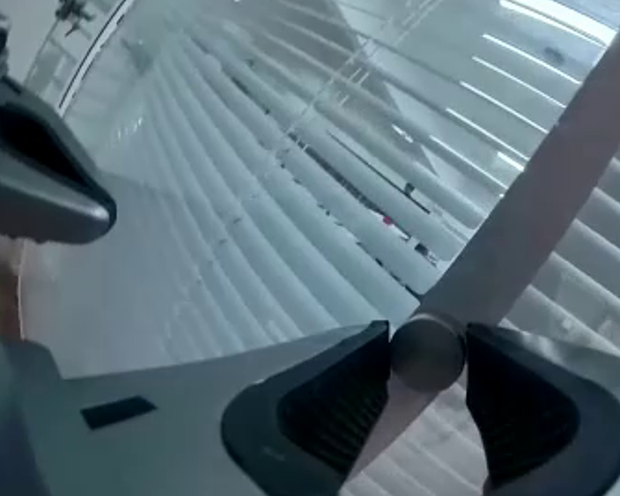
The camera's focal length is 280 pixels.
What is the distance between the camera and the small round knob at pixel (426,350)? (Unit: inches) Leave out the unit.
4.1
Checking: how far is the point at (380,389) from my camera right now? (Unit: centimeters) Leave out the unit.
11.0
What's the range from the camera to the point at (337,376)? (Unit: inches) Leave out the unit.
3.4
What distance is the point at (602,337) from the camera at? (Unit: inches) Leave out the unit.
3.2
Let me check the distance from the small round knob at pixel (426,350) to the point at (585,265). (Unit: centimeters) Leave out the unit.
8.2
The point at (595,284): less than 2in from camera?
No.
